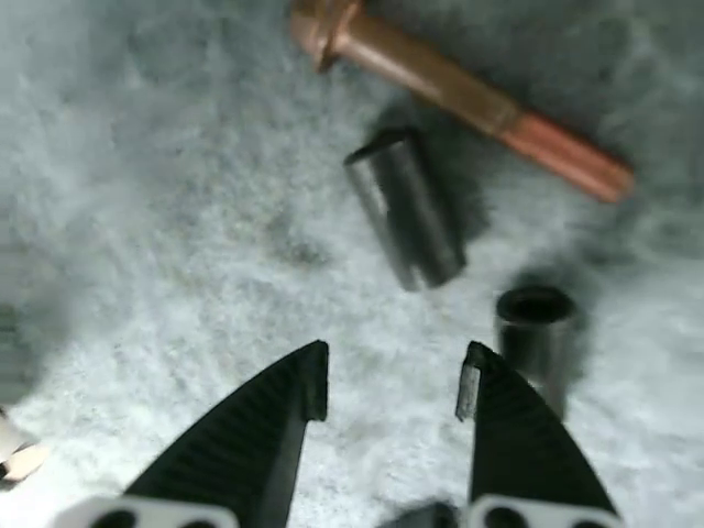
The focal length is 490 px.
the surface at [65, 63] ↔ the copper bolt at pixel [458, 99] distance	10.2 centimeters.
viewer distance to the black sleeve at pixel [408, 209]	10.8 centimeters.
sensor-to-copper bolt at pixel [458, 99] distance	9.9 centimeters.
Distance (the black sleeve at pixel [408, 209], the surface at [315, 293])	4.6 centimeters.
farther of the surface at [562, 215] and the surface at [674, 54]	The surface at [562, 215].
